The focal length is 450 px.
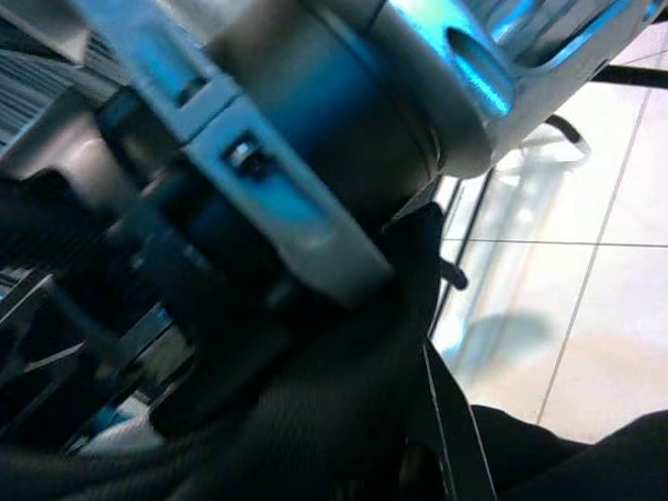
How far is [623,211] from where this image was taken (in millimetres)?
945

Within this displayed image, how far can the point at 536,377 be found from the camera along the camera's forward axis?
0.918m

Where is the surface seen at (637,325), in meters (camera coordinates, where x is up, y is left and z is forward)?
(-0.144, -0.586, 0.848)

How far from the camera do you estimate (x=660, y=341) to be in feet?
2.673

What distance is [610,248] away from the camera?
0.933 m

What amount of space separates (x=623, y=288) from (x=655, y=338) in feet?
0.361

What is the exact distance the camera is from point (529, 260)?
1.033 metres

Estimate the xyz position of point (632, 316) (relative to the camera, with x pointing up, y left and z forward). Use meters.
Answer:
(-0.129, -0.583, 0.860)

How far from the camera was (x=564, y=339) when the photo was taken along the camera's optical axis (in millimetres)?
916

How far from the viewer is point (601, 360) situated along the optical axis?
33.90 inches

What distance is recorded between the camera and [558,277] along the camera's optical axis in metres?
0.971

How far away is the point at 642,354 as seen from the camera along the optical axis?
0.824 m

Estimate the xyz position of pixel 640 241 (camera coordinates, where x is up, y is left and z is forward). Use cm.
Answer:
(1.8, -62.9, 90.3)
